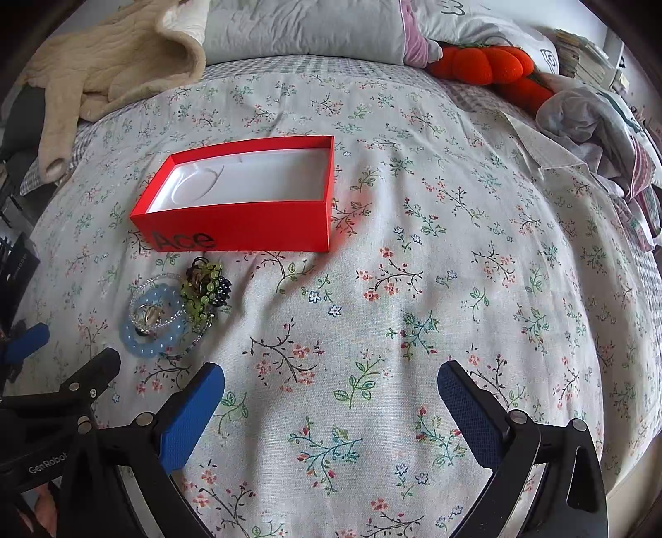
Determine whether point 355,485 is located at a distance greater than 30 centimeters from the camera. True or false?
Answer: false
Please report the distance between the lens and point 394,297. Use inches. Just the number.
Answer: 7.8
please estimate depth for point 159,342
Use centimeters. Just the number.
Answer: 17.5
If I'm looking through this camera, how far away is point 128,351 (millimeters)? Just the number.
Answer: 168
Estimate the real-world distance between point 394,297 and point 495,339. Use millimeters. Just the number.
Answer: 99
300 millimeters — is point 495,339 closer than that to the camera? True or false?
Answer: true
